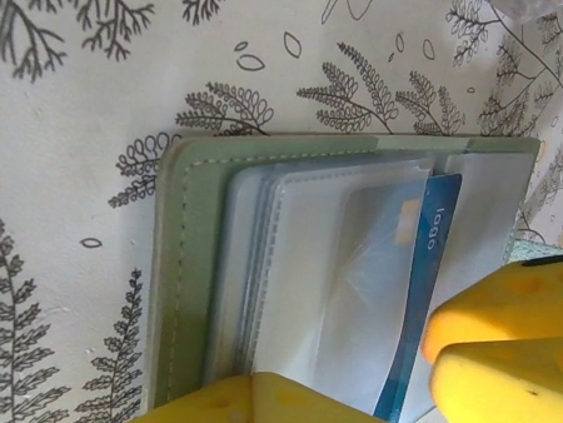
Compute the depth of the spot at (400, 268) in camera coordinates. (Unit: centimeters) 12.2 cm
Give me the depth of the blue credit card near (418, 295). (Unit: centimeters) 13.6 cm
Does the spot at (512, 159) or the spot at (152, 53) sit farther from the camera? the spot at (512, 159)
Let me know the depth of the spot at (203, 91). (Unit: centimeters) 7.8 cm
From the viewpoint of this shot, is the spot at (512, 334) under 8.4 cm away? no
Of the spot at (534, 76) and the spot at (167, 259), which sits deeper in the scene? the spot at (534, 76)
Judging from the image, how far is the spot at (534, 76) from the blue credit card near (418, 295) in centimeters? 9.4 cm
If you stretched a string from the spot at (167, 259) straight to the spot at (203, 91), how long would it be in centimeters? 2.7 cm
